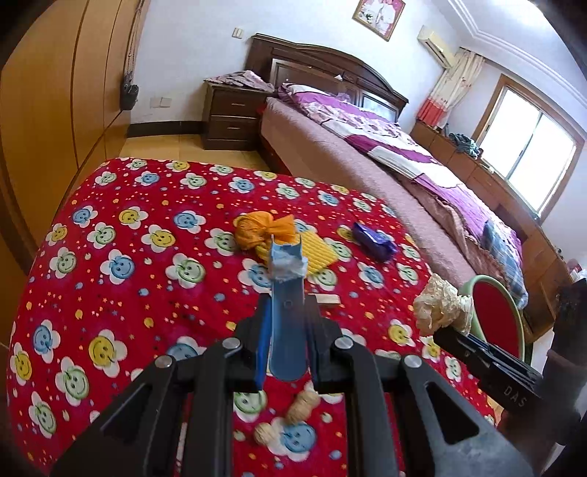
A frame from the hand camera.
### Is pixel x=138, y=354 nearer the camera than pixel x=129, y=241 is? Return a boolean.
True

### Need to know the nearer one: pixel x=176, y=374 or pixel x=440, y=203.
pixel x=176, y=374

### Looking at this photo, is pixel x=425, y=275 or pixel x=441, y=266 farther from where the picture was taken?
pixel x=441, y=266

### Depth of pixel x=465, y=121 from the viewer? (Unit: centimetres)
221.9

